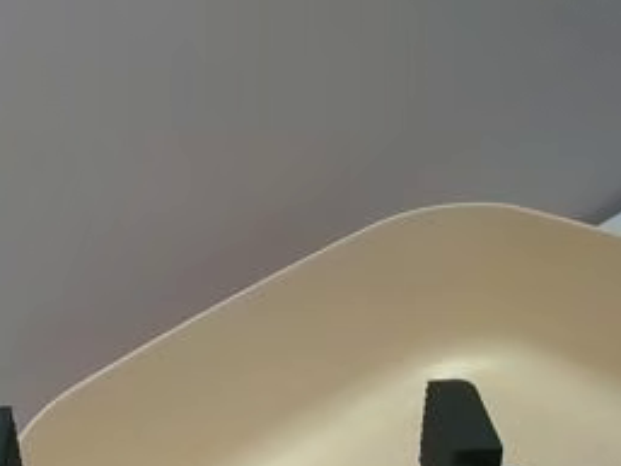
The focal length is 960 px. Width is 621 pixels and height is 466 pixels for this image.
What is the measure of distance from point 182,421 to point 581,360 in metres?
0.167

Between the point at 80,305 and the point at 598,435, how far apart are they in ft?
0.699

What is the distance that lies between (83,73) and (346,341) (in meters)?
0.168

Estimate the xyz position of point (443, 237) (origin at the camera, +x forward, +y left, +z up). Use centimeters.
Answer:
(43.7, -5.8, -0.2)

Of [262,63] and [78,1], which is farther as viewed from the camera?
[262,63]

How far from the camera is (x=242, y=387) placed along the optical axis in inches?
15.99

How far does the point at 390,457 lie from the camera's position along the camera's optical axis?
41.0 cm

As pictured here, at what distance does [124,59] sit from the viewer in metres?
0.374

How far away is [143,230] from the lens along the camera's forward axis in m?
0.398

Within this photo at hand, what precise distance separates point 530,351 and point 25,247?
0.222 metres

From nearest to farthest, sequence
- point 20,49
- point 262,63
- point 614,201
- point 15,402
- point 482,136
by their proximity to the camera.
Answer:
1. point 20,49
2. point 15,402
3. point 262,63
4. point 482,136
5. point 614,201

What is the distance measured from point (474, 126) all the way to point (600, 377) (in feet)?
0.498

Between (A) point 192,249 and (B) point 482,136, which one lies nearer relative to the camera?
(A) point 192,249

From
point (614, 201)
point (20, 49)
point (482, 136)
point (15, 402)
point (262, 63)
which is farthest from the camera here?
point (614, 201)

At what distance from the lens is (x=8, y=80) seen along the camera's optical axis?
34.7cm

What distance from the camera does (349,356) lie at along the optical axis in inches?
17.14

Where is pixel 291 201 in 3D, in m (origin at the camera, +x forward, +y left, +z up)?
(0.442, 0.010, 0.014)

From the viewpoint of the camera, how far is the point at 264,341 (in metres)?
0.412

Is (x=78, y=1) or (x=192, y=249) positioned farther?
(x=192, y=249)

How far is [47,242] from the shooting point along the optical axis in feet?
1.224

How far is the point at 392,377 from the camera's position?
445 millimetres

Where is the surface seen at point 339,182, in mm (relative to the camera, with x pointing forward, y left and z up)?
(457, -12, 24)

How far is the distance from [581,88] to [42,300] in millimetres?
323
